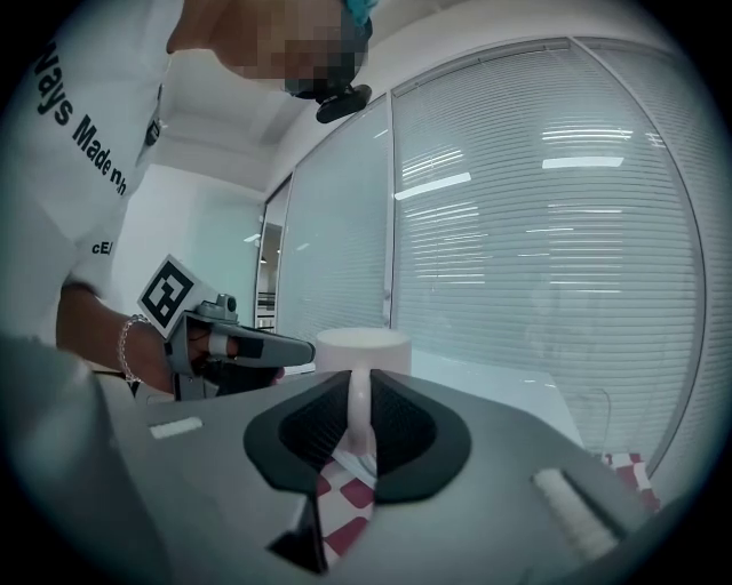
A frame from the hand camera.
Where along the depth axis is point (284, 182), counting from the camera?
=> Point (284, 182) lies at roughly 1863 millimeters from the camera.
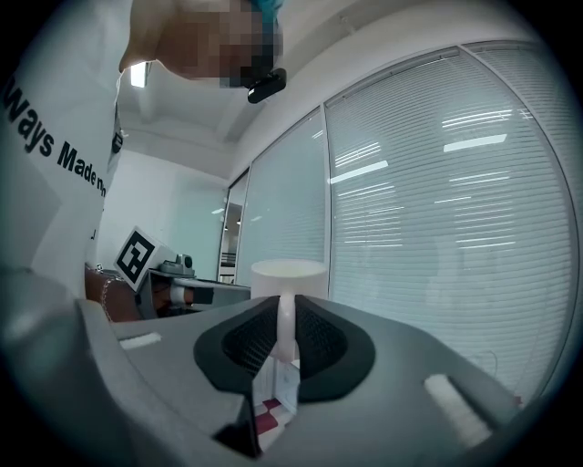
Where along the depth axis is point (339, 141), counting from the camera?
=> Point (339, 141) lies at roughly 759 millimeters from the camera.
